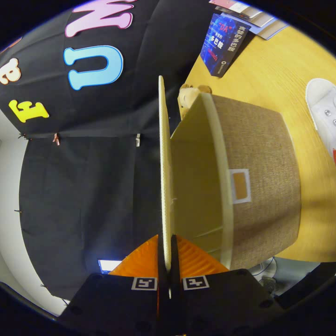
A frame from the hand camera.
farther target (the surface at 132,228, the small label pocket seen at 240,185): The surface at 132,228
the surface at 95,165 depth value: 1047 mm
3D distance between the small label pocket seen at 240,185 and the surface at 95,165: 1087 mm
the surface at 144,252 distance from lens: 98 mm
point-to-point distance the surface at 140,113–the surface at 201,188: 874 mm
